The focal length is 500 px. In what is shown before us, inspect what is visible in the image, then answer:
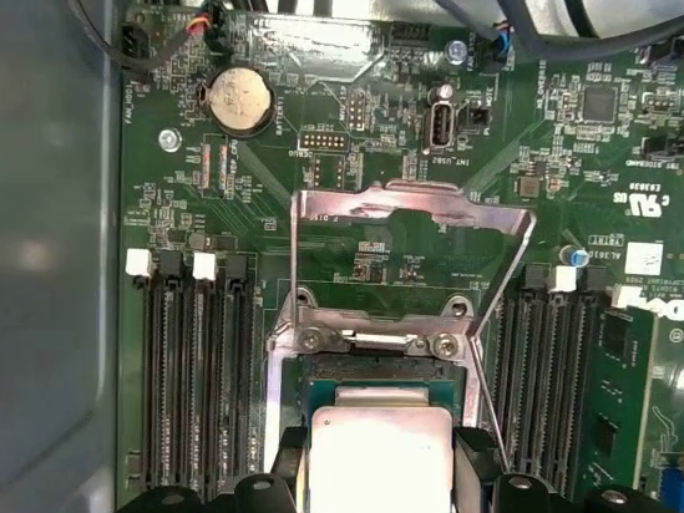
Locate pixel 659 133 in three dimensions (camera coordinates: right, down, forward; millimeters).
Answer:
(113, -44, 172)

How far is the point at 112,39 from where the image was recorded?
0.522 feet

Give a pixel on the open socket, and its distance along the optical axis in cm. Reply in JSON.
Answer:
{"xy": [380, 365], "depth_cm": 16.3}

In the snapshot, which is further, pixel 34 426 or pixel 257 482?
pixel 34 426

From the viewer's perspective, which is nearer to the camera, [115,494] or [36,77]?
[36,77]

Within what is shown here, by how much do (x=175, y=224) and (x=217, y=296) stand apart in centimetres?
2.9

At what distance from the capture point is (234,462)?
0.581 feet

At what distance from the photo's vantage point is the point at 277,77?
0.550ft

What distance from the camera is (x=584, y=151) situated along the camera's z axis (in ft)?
0.564

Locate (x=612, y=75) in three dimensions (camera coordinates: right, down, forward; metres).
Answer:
(0.095, -0.064, 0.170)

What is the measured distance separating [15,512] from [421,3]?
0.659 ft

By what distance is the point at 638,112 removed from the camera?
0.561 ft

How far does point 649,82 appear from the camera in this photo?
0.170 m

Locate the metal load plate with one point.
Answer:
(409, 214)

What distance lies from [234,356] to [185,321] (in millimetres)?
21

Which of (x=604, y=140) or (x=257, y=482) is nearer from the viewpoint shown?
(x=257, y=482)

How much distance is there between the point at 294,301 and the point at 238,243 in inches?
1.13

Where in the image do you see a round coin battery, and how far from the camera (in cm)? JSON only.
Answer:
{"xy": [237, 97], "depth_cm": 16.2}

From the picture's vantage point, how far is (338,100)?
16.9cm

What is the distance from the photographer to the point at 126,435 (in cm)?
17.6
